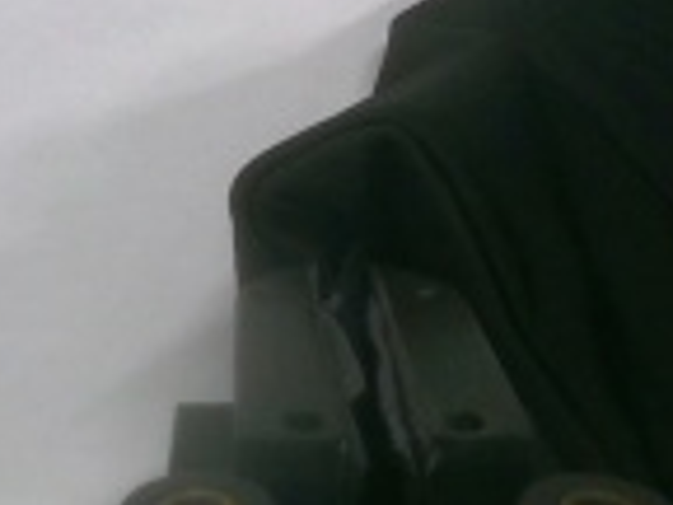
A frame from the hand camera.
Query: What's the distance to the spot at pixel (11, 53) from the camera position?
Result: Somewhere near 5.6 inches.
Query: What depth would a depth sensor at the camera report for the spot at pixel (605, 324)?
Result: 6.5 inches or so.
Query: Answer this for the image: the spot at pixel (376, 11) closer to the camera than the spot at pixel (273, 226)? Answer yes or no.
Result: No
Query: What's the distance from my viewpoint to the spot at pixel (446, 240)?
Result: Roughly 4.9 inches from the viewpoint.
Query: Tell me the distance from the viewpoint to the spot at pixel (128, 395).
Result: It's roughly 5.2 inches from the lens.
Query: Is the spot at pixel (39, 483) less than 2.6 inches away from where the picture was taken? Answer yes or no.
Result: No
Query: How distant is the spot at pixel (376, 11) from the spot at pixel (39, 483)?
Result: About 3.6 inches.
